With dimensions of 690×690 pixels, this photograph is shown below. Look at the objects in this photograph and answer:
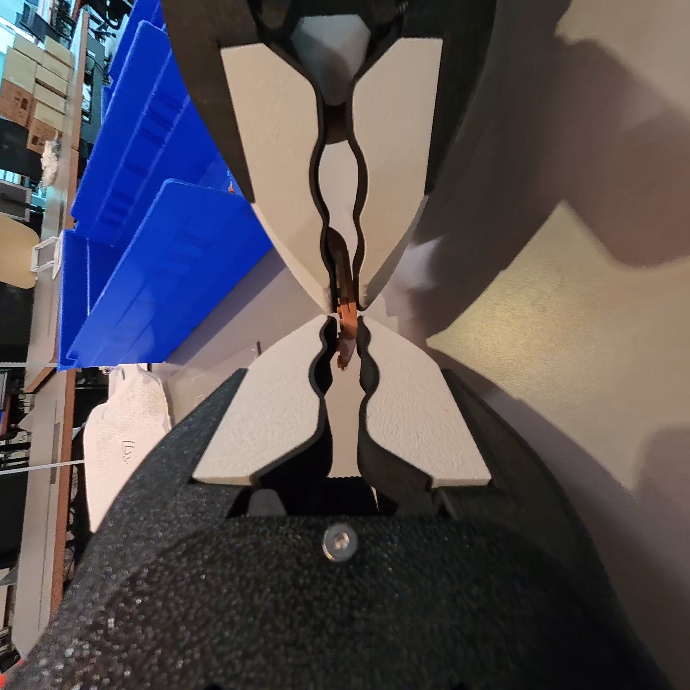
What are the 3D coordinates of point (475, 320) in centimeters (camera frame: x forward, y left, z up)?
(15.9, -7.2, 1.3)

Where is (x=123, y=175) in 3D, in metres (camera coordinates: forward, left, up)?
(0.352, 0.269, 0.206)

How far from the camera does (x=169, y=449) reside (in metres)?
0.07

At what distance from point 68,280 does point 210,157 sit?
0.24 meters

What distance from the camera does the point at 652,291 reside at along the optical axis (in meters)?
0.12

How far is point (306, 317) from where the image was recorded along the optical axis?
24.0 cm

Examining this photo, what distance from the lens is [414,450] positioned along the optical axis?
68 millimetres

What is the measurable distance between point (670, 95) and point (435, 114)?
0.380ft

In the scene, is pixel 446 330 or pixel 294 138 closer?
pixel 294 138

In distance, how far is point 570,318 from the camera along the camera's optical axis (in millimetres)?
134

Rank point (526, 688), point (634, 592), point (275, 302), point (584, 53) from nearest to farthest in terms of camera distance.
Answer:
1. point (526, 688)
2. point (634, 592)
3. point (584, 53)
4. point (275, 302)

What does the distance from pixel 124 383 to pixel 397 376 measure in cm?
45.7

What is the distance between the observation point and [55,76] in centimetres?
191.3

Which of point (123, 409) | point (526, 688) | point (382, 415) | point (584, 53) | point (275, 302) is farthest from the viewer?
point (123, 409)

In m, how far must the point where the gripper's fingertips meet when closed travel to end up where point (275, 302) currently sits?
0.14

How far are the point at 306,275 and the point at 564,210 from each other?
129 millimetres

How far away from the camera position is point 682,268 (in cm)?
11.5

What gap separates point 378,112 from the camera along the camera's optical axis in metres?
0.09

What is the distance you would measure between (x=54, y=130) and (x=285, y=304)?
9.093 ft

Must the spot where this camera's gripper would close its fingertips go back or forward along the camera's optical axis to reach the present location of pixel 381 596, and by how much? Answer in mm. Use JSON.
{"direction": "back", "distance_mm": 100}

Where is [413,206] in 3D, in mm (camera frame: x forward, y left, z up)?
(108, -25, 52)

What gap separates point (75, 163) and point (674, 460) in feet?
7.98

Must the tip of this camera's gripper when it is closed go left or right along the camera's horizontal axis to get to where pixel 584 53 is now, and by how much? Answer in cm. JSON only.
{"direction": "right", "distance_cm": 11.8}

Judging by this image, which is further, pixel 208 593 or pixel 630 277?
pixel 630 277

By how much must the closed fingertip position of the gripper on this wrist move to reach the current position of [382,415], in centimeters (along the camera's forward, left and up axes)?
(-6.5, -1.1, -3.0)

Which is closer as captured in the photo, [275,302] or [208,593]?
[208,593]

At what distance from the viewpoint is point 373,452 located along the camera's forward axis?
69 millimetres
